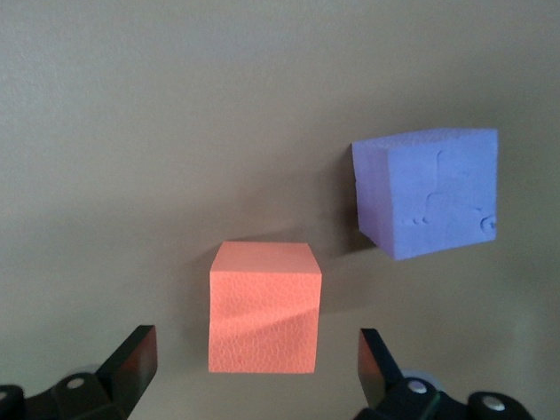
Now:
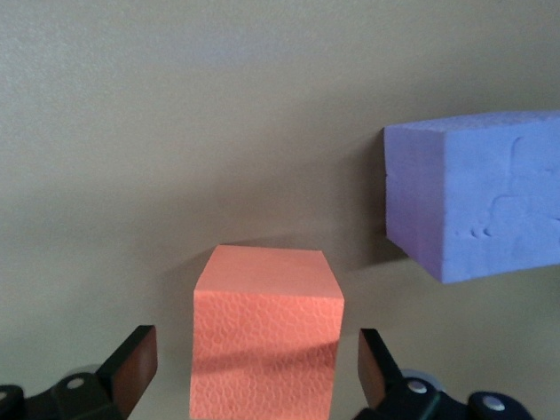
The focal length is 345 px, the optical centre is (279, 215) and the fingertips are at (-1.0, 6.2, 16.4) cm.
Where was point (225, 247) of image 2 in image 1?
[230, 242]
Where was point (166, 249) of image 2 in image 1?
[181, 247]
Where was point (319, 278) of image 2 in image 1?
[304, 261]
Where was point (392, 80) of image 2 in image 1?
[356, 106]
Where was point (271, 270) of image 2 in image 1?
[267, 257]
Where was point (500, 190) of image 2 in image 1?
[432, 189]
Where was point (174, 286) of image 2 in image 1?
[189, 276]
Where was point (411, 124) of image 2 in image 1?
[370, 141]
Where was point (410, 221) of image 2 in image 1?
[372, 215]
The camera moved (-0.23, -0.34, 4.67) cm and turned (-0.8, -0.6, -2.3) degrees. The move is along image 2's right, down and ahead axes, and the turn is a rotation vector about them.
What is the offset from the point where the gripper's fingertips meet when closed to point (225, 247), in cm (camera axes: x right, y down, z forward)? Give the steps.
Match in image 1: (230, 242)
Lens distortion: small
Without the rotation = (230, 242) rotated by (0.8, 0.6, 2.3) degrees = (233, 235)
Parallax in y = 235 - 247 = -12 px
Pixels from centre = 235 - 215 = 20 px
Depth = (focal length * move down - pixels from centre * move ahead) / parallax = (345 * (-0.34) - 20 * 4.67) / (-12) = (-117.3 - 93.4) / (-12) = -210.7 / (-12) = 17.6 cm
Right of the camera = (x - centre x) * depth / focal length = (225 - 279) * 17.6 / 345 = -2.8 cm
Down from the camera = (y - centre y) * depth / focal length = (247 - 215) * 17.6 / 345 = 1.6 cm
From the fingertips = (right, down, depth) - fingertips = (-2.8, 1.6, 17.6) - (-1.0, 6.2, 16.4) = (-1.8, -4.6, 1.2) cm
Would the fingertips close on that exact spot? no
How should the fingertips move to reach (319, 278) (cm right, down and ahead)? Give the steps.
Match in image 1: (304, 261)
Lens distortion: small
Without the rotation = (304, 261) rotated by (0.8, 0.6, 2.3) degrees = (306, 257)
Parallax in y = 257 - 278 = -21 px
Pixels from centre = 257 - 215 = 42 px
Depth = (focal length * move down - pixels from centre * move ahead) / parallax = (345 * (-0.34) - 42 * 4.67) / (-21) = (-117.3 - 196.14) / (-21) = -313.44 / (-21) = 14.9 cm
Right of the camera = (x - centre x) * depth / focal length = (319 - 279) * 14.9 / 345 = 1.7 cm
Down from the camera = (y - centre y) * depth / focal length = (278 - 215) * 14.9 / 345 = 2.7 cm
From the fingertips = (right, down, depth) - fingertips = (1.7, 2.7, 14.9) - (-1.0, 6.2, 16.4) = (2.7, -3.5, -1.5) cm
Would the fingertips close on that exact spot? no
